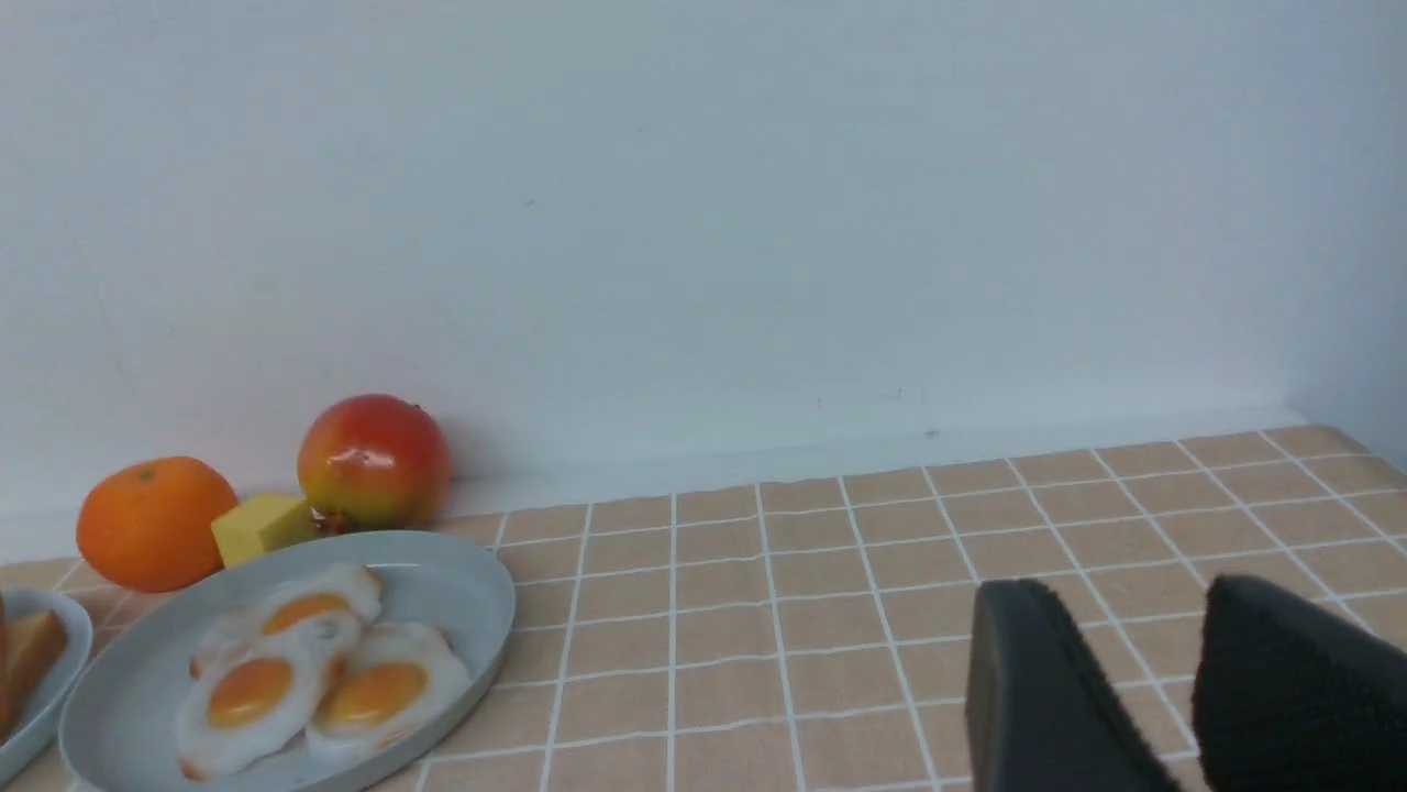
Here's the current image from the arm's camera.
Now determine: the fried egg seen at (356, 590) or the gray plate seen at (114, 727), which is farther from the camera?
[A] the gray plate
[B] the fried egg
B
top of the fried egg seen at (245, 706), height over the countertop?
20 millimetres
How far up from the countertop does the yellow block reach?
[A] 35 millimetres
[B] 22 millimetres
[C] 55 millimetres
A
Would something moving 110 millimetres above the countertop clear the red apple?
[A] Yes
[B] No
A
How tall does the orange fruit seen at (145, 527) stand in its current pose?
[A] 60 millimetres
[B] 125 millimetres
A
